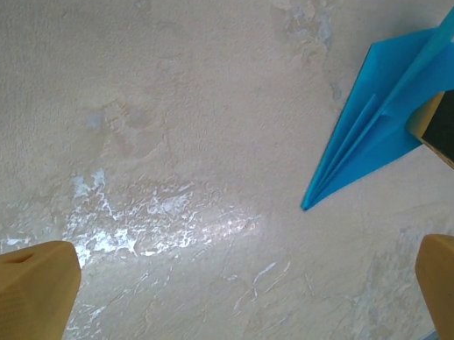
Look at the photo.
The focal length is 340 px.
The kite-shaped turquoise paper plane is positioned to the gripper's right.
Along where the gripper points, the separation between its tips and the kite-shaped turquoise paper plane is 195 mm.
